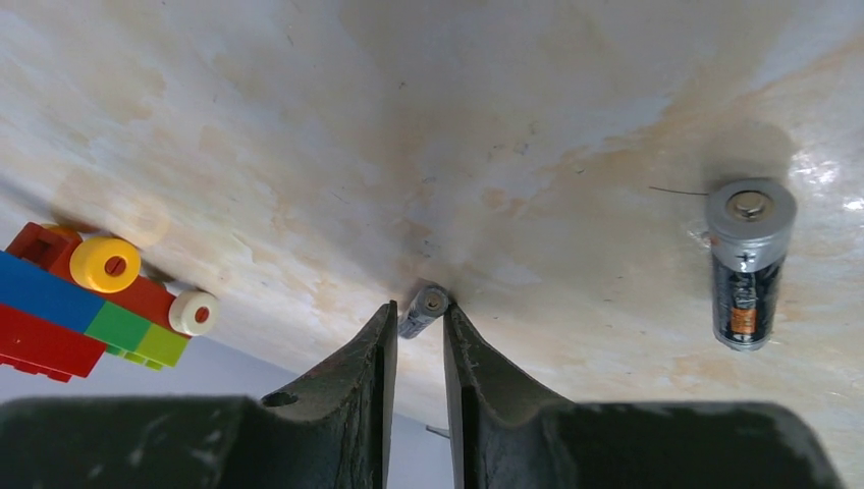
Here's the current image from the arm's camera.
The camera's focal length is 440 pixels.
Prompt: To get the battery at (751, 209) over to the colourful toy-brick train at (85, 310), would it have to move closer to the camera or farther from the camera?
1) closer 2) farther
Response: 2

Prompt: If the battery at (751, 209) stays put, which way does the colourful toy-brick train at (85, 310) go to reach it, right or left?
1) left 2) right
Response: 2

Prompt: Relative to the colourful toy-brick train at (85, 310), is the battery at (751, 209) up or down in the image?
1) up 2) down
Response: 1

